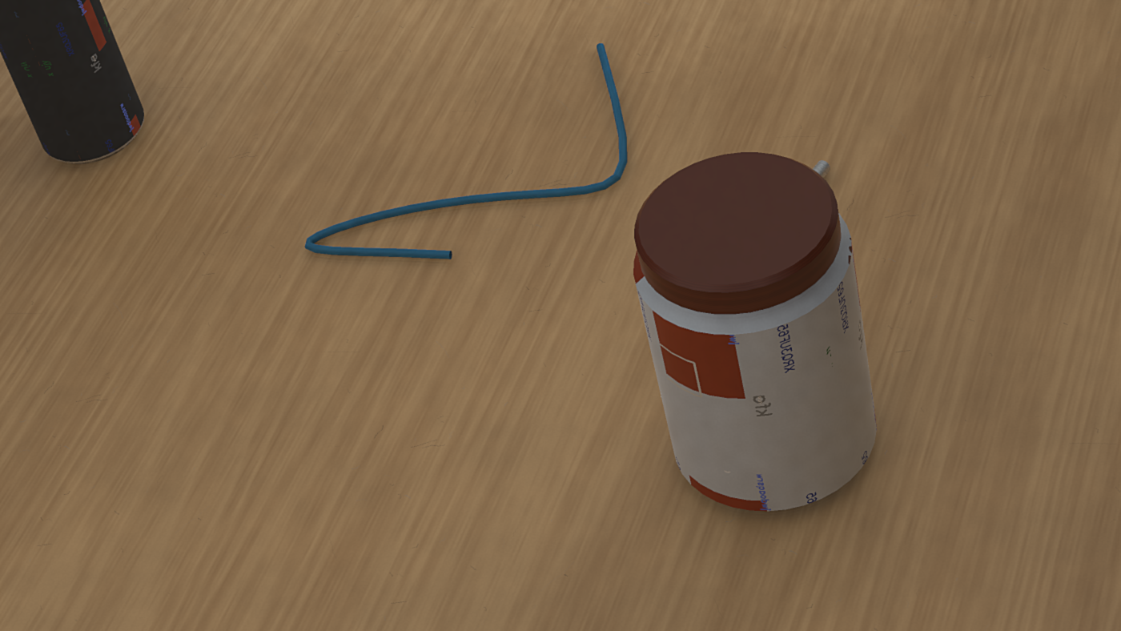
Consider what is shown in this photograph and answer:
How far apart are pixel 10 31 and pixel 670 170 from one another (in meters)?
0.32

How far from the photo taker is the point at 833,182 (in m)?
1.04

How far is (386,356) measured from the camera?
1.01m

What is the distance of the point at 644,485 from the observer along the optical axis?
36.78 inches

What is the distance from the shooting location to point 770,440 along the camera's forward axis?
87.6 centimetres

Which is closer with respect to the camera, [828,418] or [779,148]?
[828,418]

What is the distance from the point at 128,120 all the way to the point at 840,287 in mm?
442

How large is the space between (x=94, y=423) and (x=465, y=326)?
16.7 centimetres

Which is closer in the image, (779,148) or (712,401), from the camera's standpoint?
(712,401)

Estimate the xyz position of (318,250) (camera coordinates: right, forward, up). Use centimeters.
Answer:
(-11.1, 106.9, 3.0)

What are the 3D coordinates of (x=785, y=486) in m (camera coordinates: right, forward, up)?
(0.086, 0.895, -0.065)

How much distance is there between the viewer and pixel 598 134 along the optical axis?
3.594 ft

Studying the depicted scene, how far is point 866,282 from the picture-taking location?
99.3cm

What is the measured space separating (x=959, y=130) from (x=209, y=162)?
0.36m

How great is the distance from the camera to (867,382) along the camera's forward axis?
89.9 cm

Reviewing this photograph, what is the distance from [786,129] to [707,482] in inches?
8.98

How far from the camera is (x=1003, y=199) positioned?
1013mm

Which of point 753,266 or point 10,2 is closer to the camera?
point 753,266

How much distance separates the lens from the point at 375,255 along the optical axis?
3.481 feet

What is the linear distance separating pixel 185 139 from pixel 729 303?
0.41 m

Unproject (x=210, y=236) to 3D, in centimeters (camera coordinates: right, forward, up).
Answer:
(-16.4, 109.5, 3.7)
